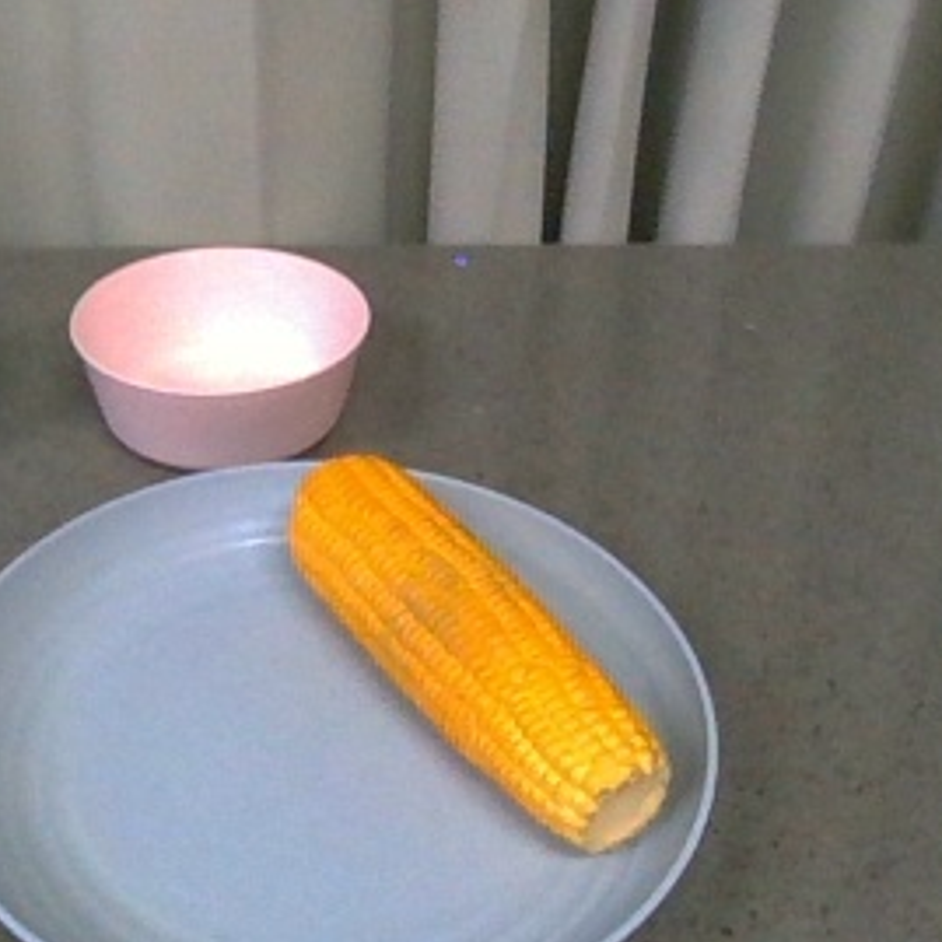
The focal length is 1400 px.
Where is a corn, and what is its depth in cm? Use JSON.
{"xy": [474, 642], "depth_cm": 39.4}
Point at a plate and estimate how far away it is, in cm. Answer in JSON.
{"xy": [197, 800], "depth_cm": 40.5}
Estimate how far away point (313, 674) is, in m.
0.447
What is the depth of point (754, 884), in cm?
38.2
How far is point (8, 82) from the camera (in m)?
0.709
